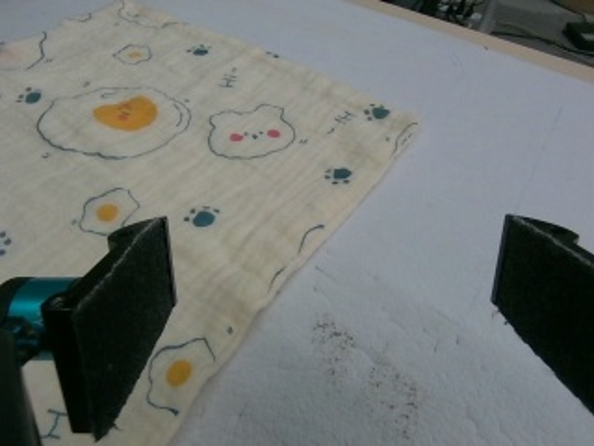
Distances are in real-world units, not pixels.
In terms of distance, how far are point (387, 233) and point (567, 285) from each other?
12.1cm

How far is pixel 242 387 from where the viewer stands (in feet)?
0.484

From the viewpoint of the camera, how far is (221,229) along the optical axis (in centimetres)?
19.4

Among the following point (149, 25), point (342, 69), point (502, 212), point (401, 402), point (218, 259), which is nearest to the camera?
point (401, 402)

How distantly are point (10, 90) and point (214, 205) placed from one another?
0.176 meters

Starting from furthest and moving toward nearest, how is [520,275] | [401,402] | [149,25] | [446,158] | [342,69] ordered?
[149,25]
[342,69]
[446,158]
[401,402]
[520,275]

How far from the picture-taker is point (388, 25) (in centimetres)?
34.8

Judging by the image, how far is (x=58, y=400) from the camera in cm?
14.0

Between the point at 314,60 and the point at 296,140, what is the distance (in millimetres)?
96

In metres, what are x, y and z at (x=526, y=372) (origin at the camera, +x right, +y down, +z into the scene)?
(0.089, 0.058, 0.157)

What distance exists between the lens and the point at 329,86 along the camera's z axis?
0.281m

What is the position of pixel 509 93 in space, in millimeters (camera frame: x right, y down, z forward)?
(150, -91, 286)

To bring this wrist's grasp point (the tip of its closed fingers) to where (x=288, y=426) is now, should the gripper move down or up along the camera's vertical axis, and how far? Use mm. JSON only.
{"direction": "down", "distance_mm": 64}

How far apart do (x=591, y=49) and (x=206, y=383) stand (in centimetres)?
218.3

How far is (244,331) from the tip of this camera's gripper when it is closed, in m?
0.068

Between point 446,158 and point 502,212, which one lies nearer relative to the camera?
point 502,212

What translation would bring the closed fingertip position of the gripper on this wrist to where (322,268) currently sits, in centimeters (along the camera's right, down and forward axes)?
(0.4, 1.4, 7.1)

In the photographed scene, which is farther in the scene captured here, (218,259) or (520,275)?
(218,259)

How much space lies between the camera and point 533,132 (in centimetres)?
25.7

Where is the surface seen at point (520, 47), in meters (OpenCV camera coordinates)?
(0.193, -0.151, 0.348)

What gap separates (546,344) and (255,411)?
9.8cm

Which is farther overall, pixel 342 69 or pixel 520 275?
pixel 342 69

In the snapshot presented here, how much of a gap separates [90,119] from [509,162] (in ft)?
0.830

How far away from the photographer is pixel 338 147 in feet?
0.781

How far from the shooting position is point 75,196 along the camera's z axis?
0.204 meters

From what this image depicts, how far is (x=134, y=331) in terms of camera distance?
0.264 ft

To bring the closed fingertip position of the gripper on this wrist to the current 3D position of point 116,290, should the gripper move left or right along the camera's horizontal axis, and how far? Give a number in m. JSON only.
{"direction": "left", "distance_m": 0.041}
